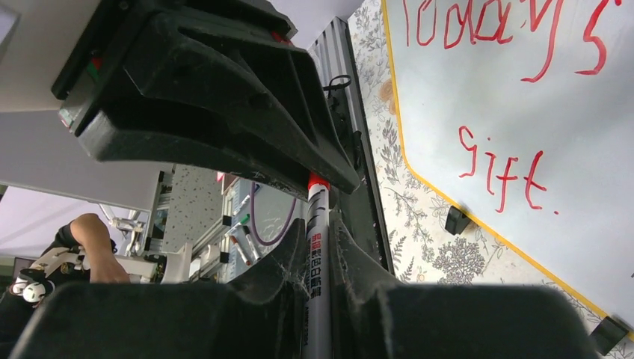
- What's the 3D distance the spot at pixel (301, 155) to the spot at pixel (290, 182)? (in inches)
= 0.8
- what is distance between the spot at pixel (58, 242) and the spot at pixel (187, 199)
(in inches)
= 61.1
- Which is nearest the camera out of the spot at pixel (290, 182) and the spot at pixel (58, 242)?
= spot at pixel (290, 182)
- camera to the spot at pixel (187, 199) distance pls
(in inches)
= 92.2
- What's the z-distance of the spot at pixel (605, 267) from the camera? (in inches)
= 8.2
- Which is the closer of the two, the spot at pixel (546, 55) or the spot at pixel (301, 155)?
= spot at pixel (301, 155)
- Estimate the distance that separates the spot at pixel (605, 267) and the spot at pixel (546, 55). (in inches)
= 5.6
